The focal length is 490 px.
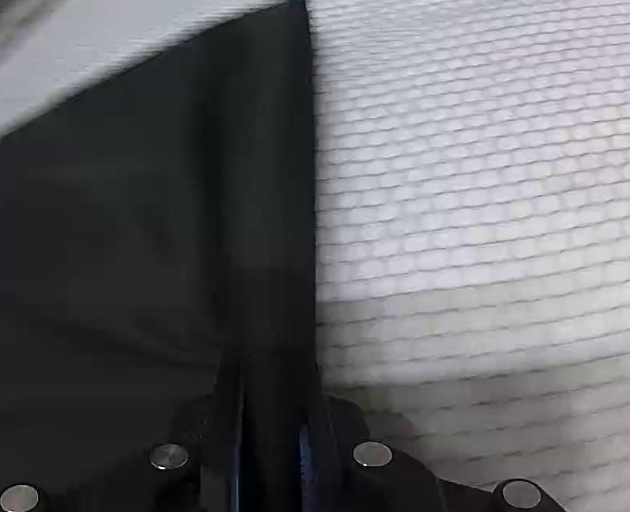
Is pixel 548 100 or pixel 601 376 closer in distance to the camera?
pixel 601 376

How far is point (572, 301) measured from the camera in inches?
5.55

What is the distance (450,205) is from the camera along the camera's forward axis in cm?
17.0

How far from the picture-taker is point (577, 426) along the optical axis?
0.401 feet

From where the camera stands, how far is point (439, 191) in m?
0.174

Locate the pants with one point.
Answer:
(86, 267)

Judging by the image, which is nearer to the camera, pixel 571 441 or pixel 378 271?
pixel 571 441

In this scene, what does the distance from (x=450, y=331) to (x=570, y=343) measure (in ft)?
0.128

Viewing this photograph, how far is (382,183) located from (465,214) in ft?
0.110

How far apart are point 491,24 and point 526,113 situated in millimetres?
64

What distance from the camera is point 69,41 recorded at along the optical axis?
341 mm

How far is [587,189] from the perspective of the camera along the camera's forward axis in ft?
0.517

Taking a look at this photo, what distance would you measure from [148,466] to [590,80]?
215mm

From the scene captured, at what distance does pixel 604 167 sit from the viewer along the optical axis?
160 mm

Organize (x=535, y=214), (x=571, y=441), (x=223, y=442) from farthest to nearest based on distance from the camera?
1. (x=535, y=214)
2. (x=571, y=441)
3. (x=223, y=442)

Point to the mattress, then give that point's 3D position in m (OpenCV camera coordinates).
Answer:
[600, 172], at (0.108, -0.030, 0.159)

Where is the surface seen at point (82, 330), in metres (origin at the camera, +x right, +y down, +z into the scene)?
(-0.078, 0.026, 0.150)

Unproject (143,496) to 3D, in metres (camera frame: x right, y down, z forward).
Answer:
(-0.025, 0.037, 0.065)

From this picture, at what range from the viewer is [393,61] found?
215 millimetres
